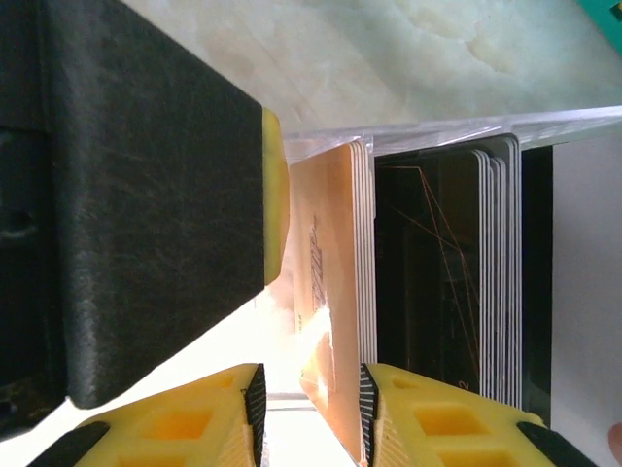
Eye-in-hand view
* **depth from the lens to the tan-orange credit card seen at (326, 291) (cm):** 11.8
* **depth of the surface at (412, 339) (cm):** 10.6
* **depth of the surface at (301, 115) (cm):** 14.9
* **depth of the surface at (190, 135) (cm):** 6.2
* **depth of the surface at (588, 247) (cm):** 9.4
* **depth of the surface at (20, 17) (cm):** 4.9
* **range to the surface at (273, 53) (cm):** 14.8
